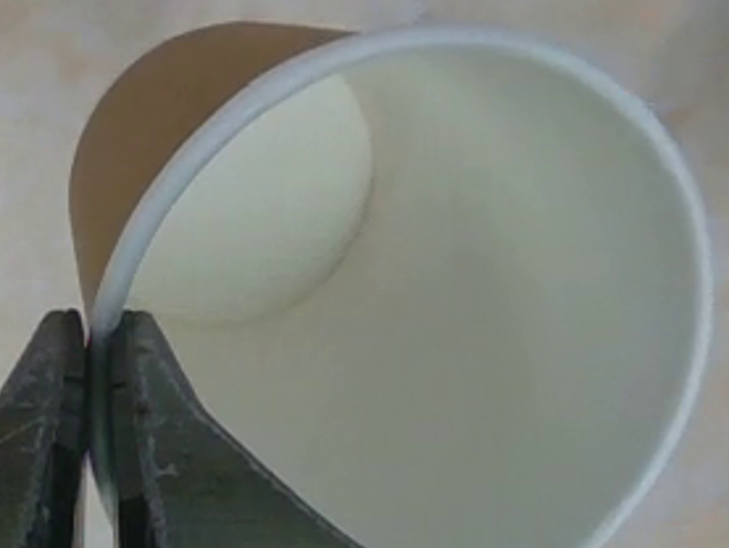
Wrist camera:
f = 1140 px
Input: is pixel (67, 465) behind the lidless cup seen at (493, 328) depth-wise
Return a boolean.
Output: False
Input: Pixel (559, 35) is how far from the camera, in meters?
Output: About 0.374 meters
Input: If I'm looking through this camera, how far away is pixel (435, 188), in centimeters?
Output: About 22.1 centimeters
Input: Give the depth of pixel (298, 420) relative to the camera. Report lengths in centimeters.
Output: About 21.2 centimeters
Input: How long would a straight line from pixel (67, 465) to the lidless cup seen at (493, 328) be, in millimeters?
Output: About 123 millimeters
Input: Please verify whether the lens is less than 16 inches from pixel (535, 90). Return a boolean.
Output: True
